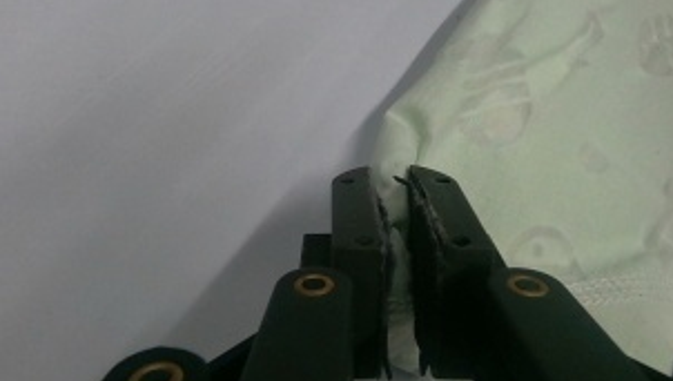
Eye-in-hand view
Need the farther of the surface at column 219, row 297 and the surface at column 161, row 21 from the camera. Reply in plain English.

the surface at column 161, row 21

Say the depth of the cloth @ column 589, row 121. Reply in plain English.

Close to 12.2 cm.

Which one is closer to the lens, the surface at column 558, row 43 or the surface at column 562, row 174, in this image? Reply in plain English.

The surface at column 562, row 174 sits closer.

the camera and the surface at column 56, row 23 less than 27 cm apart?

Yes

